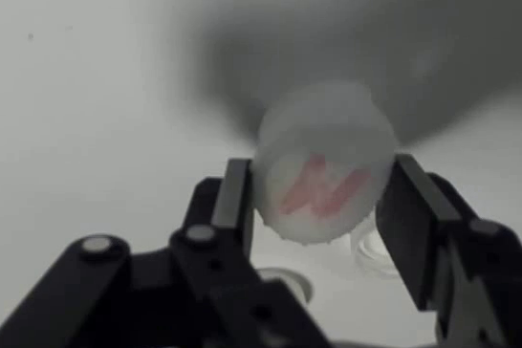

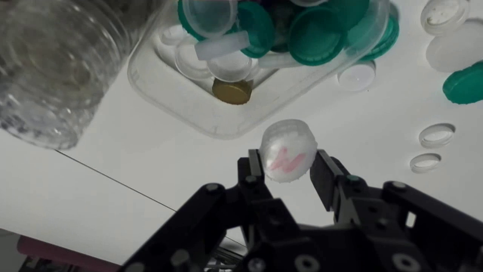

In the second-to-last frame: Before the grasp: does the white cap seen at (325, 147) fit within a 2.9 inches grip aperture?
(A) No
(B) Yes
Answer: B
